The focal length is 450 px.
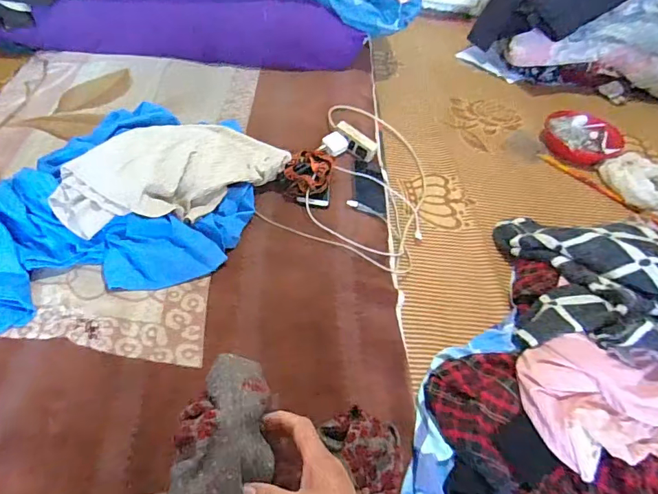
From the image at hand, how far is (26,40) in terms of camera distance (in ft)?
4.178

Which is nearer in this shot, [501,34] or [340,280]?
[340,280]

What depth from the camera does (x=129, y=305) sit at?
2.507ft

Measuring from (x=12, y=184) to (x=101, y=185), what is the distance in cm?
17.4

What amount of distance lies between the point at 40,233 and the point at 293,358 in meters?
0.509

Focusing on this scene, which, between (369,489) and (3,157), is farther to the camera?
(3,157)

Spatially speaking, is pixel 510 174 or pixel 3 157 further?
pixel 510 174

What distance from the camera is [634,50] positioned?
153.8cm

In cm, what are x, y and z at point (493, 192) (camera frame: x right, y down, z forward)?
(39.9, -14.1, 121.3)

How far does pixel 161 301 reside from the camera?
2.574ft

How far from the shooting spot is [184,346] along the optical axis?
0.732 m

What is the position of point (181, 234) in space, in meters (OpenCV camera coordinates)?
(-0.284, -0.024, 0.824)

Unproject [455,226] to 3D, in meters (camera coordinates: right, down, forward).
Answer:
(0.283, -0.052, 1.119)

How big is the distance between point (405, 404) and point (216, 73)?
1.094 m

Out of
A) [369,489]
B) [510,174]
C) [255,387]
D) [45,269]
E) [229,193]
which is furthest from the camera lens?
[510,174]

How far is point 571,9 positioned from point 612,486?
123.1 centimetres

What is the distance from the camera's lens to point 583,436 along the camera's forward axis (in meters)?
0.757

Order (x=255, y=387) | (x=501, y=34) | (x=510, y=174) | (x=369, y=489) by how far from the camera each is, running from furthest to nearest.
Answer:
(x=501, y=34) → (x=510, y=174) → (x=369, y=489) → (x=255, y=387)

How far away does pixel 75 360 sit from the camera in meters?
0.673

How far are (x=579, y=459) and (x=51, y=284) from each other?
880mm

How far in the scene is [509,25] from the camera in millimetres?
1539

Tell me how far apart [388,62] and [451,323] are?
1026 mm

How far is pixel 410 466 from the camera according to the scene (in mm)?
714
